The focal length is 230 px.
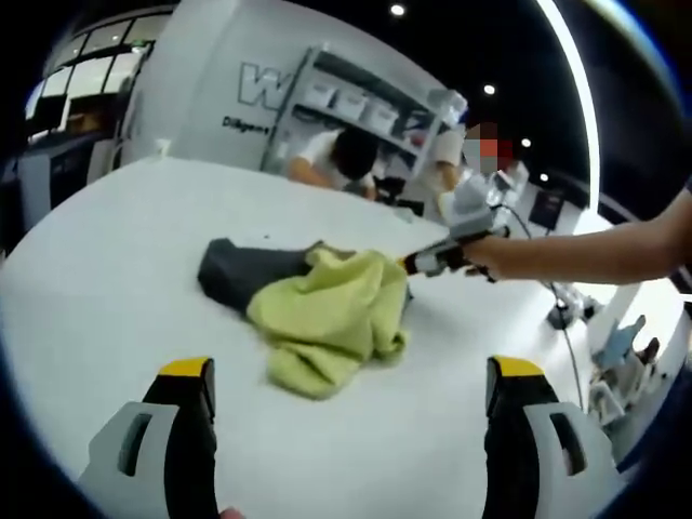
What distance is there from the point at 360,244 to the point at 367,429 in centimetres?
41.0

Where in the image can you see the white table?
(98,281)

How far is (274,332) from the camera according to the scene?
20.1 cm

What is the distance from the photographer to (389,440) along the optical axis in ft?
0.486

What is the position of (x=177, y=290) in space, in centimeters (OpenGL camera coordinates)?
(-18.9, -3.2, -19.5)

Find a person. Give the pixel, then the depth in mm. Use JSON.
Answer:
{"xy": [345, 157], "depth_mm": 1036}

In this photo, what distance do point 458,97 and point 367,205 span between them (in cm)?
245.0

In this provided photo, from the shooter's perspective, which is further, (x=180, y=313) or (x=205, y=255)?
(x=205, y=255)

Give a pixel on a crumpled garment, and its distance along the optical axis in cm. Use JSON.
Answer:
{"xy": [330, 314], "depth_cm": 21.9}

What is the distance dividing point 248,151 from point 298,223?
87.68 inches

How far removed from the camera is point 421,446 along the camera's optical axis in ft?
0.484

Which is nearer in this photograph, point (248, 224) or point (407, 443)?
point (407, 443)

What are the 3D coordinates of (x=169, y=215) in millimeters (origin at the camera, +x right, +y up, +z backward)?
(-320, 79, -303)

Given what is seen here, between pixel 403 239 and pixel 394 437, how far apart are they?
24.62 inches

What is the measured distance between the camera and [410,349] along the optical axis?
0.266 metres

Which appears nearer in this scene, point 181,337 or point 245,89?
point 181,337

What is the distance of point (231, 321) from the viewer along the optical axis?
200 millimetres

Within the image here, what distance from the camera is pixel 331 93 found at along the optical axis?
173.2cm

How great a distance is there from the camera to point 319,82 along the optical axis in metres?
1.630

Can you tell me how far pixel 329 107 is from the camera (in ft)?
6.131
